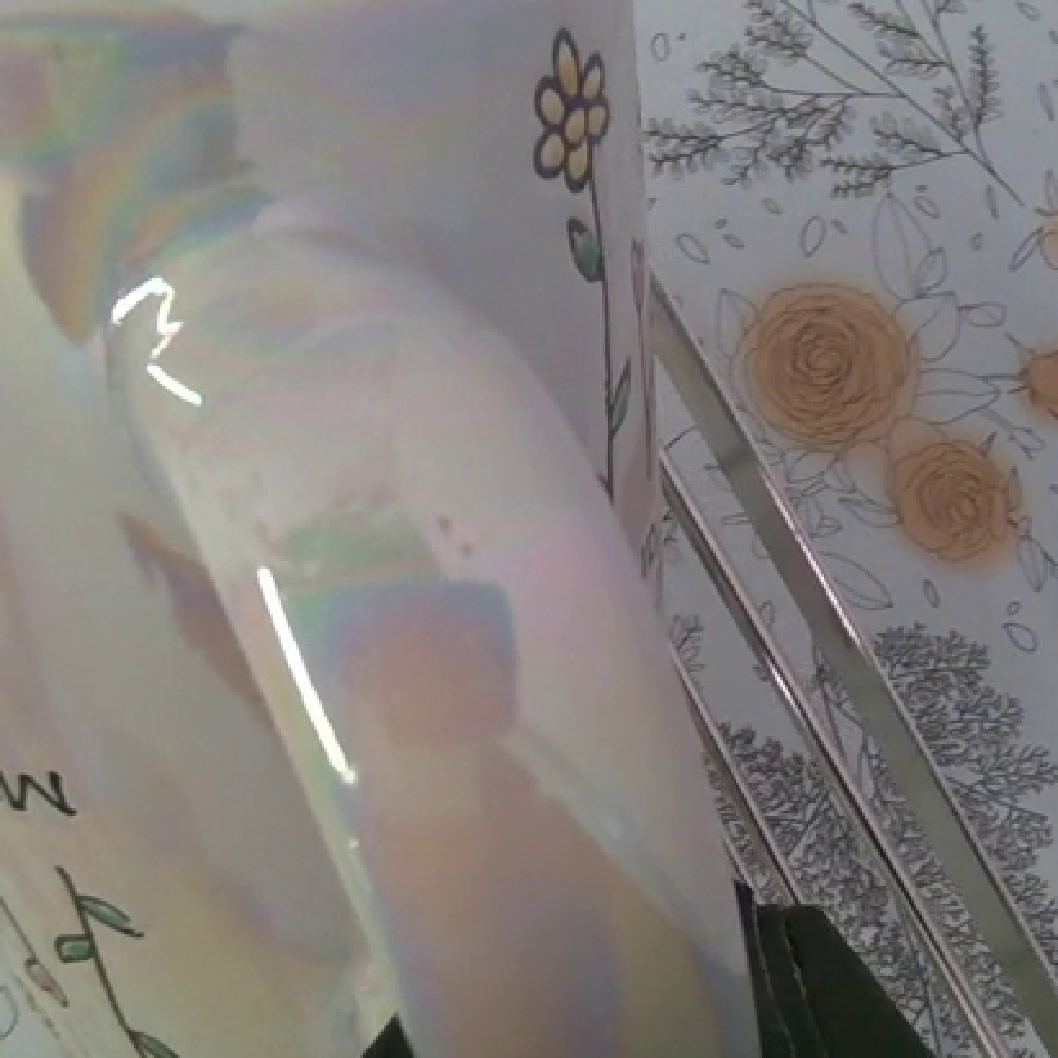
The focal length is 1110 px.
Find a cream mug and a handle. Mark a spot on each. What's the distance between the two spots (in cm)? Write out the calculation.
Cream mug: pixel (114, 250), depth ~ 7.0 cm
Handle: pixel (364, 454), depth ~ 6.1 cm
Offset in the image plane ~ 2.3 cm
Depth offset = 7.0 - 6.1 = 0.9 cm
Total distance = sqrt(offset in the image plane**2 + depth offset**2) = sqrt(2.3**2 + 0.9**2) = 2.5 cm
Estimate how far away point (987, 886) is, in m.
0.23
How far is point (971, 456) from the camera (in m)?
0.25
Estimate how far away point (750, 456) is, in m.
0.24
